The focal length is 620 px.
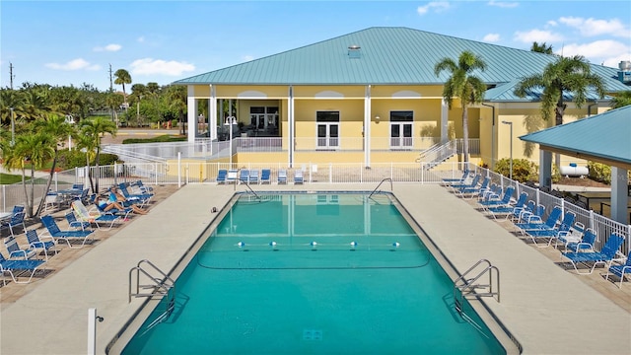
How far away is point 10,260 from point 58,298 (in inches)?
80.0

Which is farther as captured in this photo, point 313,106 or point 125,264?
point 313,106

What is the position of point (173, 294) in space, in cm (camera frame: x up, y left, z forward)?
(-238, 291, 1270)

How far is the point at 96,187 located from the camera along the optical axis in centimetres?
2450

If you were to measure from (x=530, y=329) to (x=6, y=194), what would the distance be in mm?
16939

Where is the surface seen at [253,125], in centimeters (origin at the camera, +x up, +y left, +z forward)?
(363, 432, 4369)

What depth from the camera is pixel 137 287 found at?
11930mm

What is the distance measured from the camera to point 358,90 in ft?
117

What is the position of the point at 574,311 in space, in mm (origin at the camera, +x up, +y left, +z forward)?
(-2337, -4527, 10891)

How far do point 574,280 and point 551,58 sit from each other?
1176 inches

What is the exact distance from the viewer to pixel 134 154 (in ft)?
102

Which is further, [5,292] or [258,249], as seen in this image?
[258,249]

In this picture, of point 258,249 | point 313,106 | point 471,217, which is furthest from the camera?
point 313,106

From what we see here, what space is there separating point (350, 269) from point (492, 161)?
1926 centimetres

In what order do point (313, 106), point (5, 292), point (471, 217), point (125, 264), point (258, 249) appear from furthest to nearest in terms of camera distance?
point (313, 106) → point (471, 217) → point (258, 249) → point (125, 264) → point (5, 292)

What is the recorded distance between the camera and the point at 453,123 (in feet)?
124

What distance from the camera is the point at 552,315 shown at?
1073 cm

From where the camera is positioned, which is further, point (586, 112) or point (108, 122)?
point (586, 112)

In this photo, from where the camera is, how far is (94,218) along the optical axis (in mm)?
18344

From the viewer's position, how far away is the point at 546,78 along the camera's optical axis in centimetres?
2809

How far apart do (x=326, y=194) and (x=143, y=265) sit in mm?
13853

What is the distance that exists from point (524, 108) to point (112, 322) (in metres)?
25.5

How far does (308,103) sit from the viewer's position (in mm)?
38938
